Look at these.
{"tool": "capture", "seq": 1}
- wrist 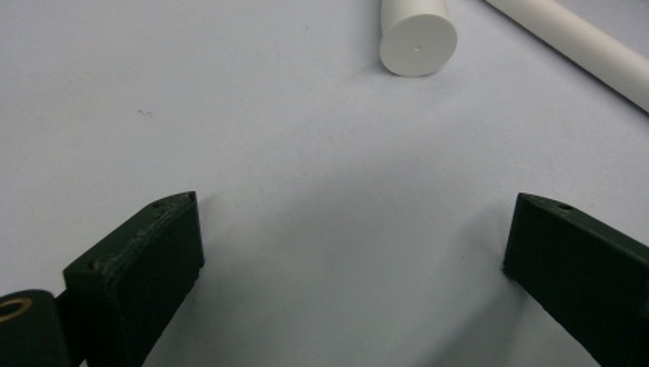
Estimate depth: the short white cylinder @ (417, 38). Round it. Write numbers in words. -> Five inches.
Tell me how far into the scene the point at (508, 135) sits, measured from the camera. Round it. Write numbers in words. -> Five inches.
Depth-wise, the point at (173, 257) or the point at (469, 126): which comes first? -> The point at (173, 257).
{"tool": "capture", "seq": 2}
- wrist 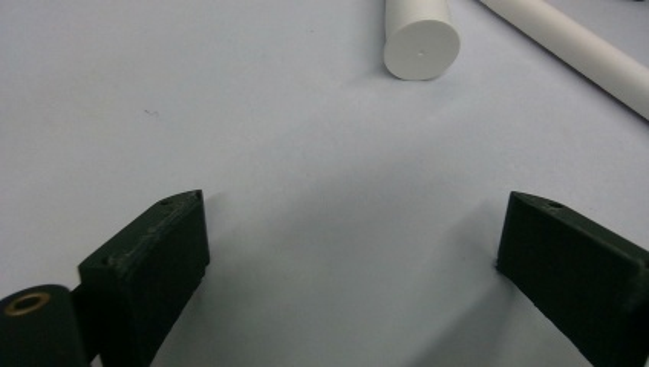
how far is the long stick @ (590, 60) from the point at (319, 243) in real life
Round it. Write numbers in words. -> Five inches.
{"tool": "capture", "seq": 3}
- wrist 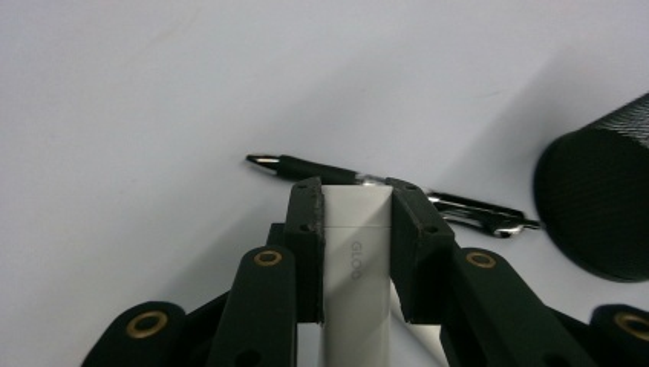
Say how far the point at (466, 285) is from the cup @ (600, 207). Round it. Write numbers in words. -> Five inches.
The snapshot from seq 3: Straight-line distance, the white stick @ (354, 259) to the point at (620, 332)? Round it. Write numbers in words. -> Two inches.
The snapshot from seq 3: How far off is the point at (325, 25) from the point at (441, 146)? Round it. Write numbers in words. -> Four inches.
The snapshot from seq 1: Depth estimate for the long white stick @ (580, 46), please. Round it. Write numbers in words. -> Five inches.
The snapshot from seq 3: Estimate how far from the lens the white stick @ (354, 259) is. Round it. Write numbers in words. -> Four inches.
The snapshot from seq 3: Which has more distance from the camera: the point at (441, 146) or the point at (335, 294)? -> The point at (441, 146).
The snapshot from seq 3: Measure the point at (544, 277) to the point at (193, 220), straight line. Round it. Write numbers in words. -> Seven inches.
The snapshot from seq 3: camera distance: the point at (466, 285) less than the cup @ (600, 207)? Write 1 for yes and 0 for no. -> 1
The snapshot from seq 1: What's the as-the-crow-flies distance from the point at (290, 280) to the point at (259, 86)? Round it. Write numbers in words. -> Three inches.
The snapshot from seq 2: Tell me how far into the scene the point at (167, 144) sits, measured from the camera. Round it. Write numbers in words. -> Five inches.
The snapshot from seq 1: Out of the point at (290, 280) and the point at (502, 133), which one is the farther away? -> The point at (502, 133).
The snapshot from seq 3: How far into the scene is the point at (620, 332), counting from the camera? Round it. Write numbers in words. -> Two inches.
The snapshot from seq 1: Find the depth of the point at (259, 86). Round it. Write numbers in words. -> Five inches.
